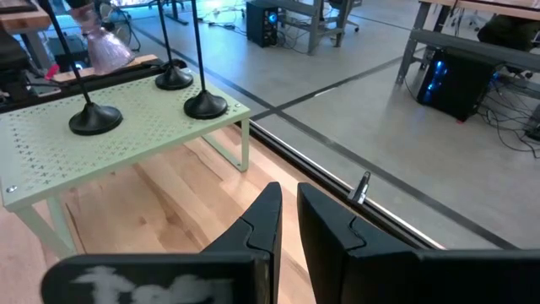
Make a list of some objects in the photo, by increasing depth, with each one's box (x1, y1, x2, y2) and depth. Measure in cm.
light green metal shelf: [0, 75, 250, 211]; 33.2 cm
black round base stand: [69, 102, 123, 136]; 37.5 cm
black round base stand: [184, 90, 228, 119]; 41.6 cm
silver metal clamp: [348, 171, 371, 204]; 44.9 cm
black round base stand: [155, 63, 193, 90]; 48.5 cm
black computer tower: [417, 48, 500, 122]; 226.1 cm
gray metal workbench: [396, 0, 540, 84]; 229.0 cm
black computer tower: [246, 0, 278, 47]; 331.4 cm

